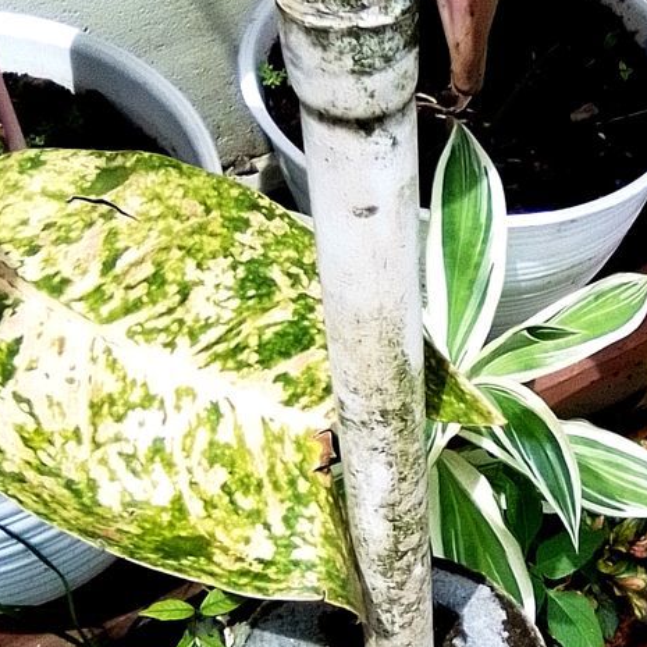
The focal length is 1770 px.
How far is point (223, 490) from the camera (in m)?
0.615
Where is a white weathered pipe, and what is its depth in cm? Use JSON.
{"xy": [365, 249], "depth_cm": 50.1}
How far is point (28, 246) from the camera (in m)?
0.659
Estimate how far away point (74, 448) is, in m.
0.623
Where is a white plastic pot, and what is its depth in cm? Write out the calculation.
Position in the image: (533, 233)
Edge pixels: (248, 22), (629, 221)
Size in pixels = sqrt((629 - 248)^2 + (221 - 22)^2) = 430 px
Real size ≈ 21.6 cm
Depth = focal length * real size / size in pixels = 1770 * 21.6 / 430 = 88.9 cm
